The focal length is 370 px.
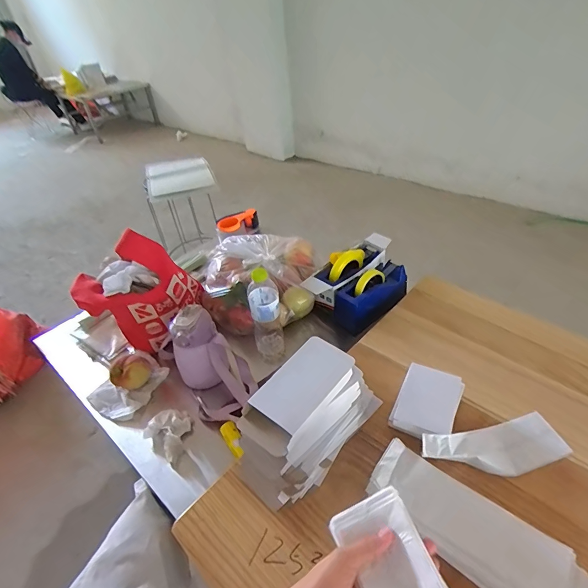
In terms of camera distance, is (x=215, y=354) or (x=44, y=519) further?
(x=44, y=519)

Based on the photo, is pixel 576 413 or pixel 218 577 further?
pixel 576 413

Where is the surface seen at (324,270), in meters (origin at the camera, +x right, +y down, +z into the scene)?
(0.076, -0.060, 0.930)

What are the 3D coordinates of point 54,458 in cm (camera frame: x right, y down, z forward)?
(-82.4, 56.4, 125.8)

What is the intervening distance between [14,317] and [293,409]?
1.753 metres

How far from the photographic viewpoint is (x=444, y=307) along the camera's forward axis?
834 mm

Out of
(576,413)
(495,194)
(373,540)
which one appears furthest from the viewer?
(495,194)

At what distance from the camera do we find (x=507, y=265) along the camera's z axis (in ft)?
5.400

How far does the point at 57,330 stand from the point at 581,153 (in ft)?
8.776

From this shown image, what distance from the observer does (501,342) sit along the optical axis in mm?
779

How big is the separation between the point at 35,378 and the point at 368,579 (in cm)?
169.1

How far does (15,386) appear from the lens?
1552 mm

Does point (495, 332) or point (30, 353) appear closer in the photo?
point (495, 332)

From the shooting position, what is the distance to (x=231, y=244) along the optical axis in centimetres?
97.2

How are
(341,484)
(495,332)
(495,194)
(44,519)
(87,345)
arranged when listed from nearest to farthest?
(341,484)
(495,332)
(87,345)
(44,519)
(495,194)

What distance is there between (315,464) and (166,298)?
0.494 m

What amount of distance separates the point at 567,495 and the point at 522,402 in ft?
0.611

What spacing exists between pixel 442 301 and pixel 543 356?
0.219 metres

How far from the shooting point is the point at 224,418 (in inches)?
28.78

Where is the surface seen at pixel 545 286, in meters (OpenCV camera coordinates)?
(1.001, -0.030, 1.455)

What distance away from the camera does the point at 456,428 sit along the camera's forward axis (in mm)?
603

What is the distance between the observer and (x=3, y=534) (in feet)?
3.656

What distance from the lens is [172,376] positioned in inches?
33.15
